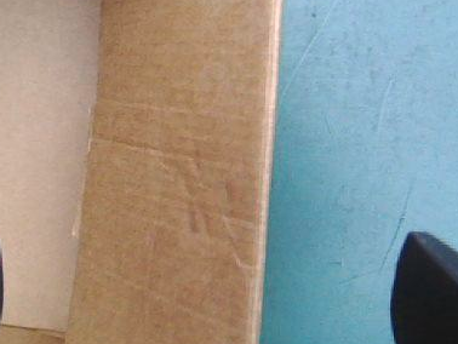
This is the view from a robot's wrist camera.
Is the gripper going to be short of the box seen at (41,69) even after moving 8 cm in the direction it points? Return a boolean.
True
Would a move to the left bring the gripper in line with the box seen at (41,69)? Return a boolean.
True
